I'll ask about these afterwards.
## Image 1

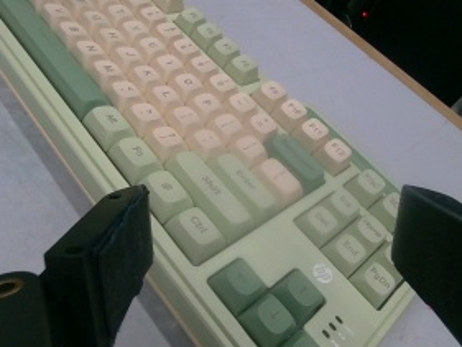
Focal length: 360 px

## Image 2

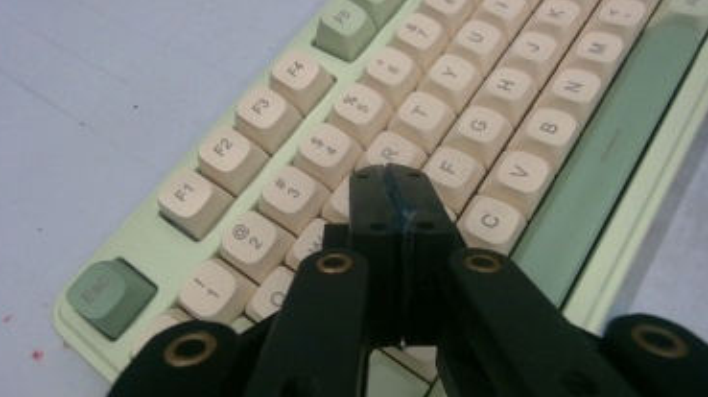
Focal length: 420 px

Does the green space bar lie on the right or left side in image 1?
left
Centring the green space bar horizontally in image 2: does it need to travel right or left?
left
